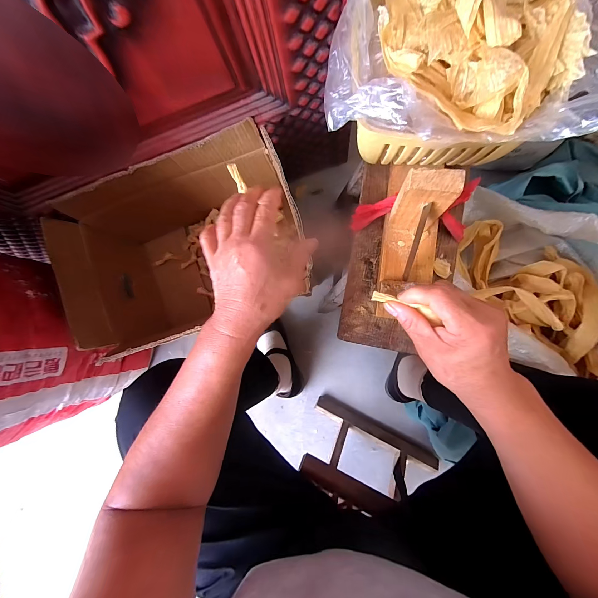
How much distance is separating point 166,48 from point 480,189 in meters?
0.477

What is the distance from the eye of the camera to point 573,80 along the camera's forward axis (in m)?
0.223

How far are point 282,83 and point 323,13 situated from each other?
103mm

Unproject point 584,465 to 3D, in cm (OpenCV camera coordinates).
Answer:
(23.2, 13.6, 21.8)

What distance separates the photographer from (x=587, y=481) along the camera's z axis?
0.692 ft

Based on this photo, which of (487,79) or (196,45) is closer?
(487,79)

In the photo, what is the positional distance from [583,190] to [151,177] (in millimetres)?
842

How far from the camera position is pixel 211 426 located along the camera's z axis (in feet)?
0.814

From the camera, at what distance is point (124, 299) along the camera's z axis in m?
0.623

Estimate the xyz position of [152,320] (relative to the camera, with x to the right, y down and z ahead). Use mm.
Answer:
(-371, 55, 676)

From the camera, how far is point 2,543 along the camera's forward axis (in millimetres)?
877

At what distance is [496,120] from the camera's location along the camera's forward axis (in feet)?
0.751

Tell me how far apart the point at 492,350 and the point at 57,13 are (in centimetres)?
49.6

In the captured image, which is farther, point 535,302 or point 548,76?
point 535,302

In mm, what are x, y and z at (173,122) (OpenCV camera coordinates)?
(-200, -281, 426)

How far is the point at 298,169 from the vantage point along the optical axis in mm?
667

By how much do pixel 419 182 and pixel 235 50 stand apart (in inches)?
12.65

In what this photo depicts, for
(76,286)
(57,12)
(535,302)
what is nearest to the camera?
(57,12)

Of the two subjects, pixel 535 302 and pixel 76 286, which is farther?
pixel 76 286

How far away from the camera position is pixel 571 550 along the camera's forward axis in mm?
219

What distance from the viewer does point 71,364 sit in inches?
20.74

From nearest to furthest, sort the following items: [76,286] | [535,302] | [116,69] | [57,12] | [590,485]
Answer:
[590,485], [57,12], [116,69], [535,302], [76,286]

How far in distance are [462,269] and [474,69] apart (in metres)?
0.334
